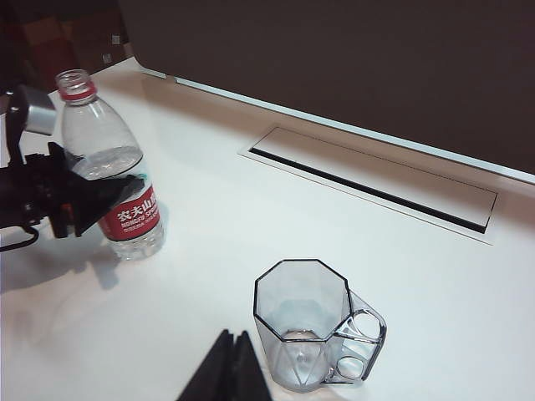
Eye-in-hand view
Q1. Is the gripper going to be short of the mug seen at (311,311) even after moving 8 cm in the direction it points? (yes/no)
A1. yes

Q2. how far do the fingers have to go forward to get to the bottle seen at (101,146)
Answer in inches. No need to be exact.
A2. approx. 11 in

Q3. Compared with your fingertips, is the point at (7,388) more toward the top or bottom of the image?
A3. bottom

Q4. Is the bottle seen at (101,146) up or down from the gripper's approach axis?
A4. down

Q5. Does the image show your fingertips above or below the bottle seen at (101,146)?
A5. below

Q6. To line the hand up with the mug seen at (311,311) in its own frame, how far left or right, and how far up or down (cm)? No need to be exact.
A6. 4 cm right; 20 cm down

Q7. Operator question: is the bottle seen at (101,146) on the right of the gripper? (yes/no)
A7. no

